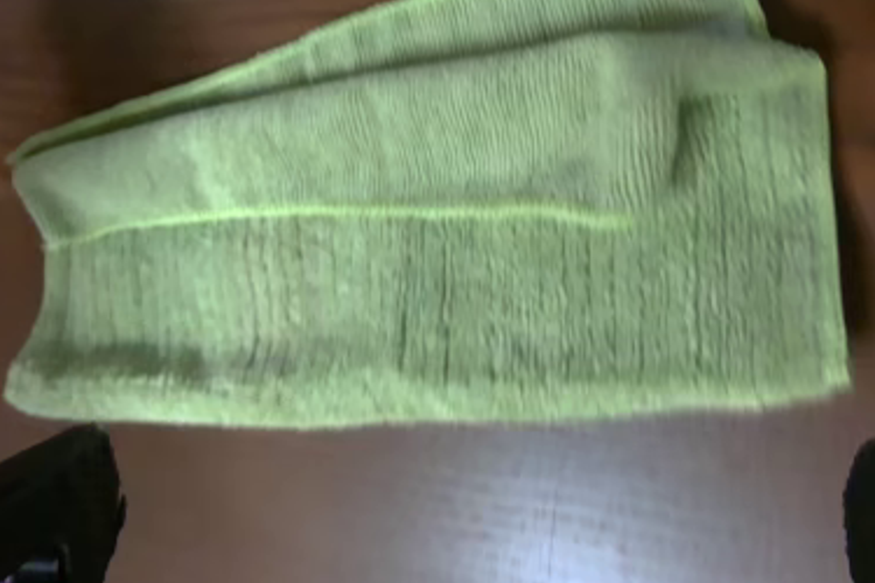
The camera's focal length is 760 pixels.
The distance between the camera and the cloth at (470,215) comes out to two hundred twenty-seven millimetres.
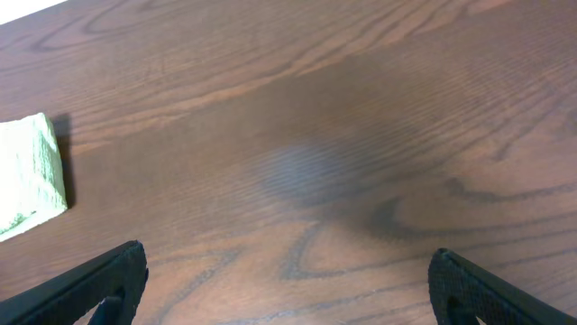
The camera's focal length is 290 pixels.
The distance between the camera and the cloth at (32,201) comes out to three hundred sixteen millimetres.
